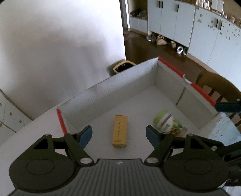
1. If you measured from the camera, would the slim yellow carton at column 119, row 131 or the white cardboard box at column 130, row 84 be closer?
The slim yellow carton, it seems.
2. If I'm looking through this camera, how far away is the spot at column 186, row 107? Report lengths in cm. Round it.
I'd estimate 25 cm.
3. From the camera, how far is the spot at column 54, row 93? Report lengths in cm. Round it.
Its depth is about 95 cm.
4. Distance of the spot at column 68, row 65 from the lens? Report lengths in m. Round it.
The depth is 0.88 m.
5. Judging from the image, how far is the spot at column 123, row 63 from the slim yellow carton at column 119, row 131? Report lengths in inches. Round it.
About 42 in.
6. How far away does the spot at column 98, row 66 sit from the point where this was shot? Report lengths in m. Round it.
Approximately 1.08 m.
